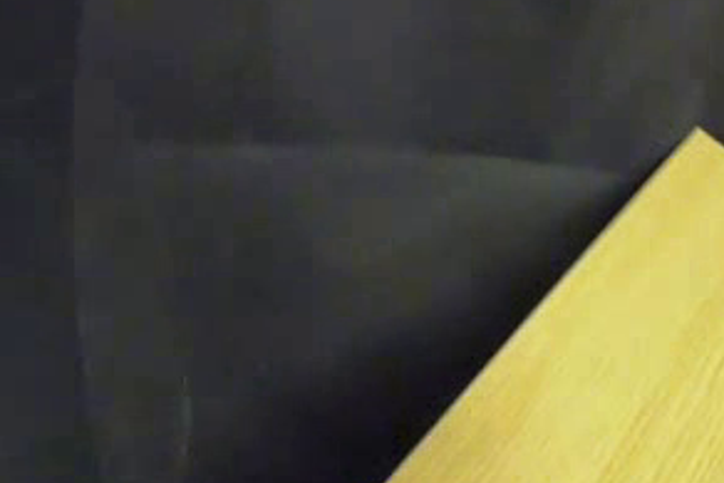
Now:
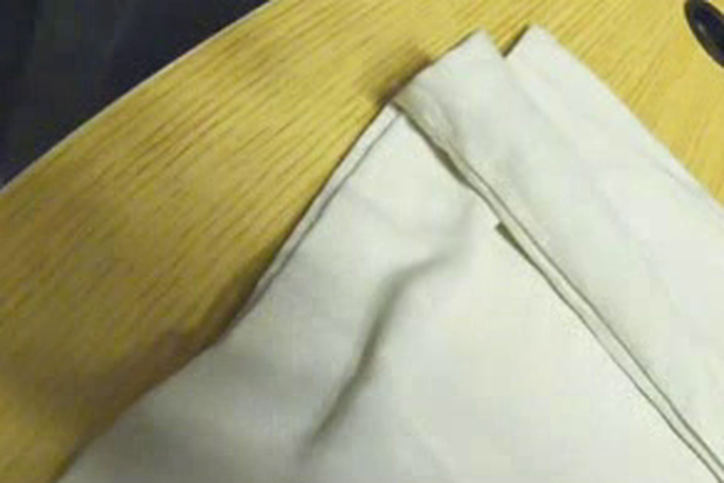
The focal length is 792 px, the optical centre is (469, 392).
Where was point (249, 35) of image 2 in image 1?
out of view
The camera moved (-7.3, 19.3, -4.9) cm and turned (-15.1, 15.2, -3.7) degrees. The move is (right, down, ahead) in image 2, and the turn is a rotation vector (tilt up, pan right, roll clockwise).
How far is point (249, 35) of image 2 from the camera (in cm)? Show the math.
Match in image 1: out of view, so can't triangulate
Estimated depth ~ 23.6 cm
